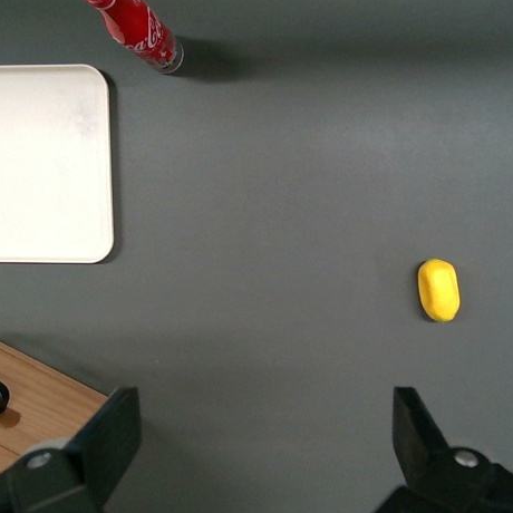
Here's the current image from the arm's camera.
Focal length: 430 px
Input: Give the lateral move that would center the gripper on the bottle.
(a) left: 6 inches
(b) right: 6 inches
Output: a
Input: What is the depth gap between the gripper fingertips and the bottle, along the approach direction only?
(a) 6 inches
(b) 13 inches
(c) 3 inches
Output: b
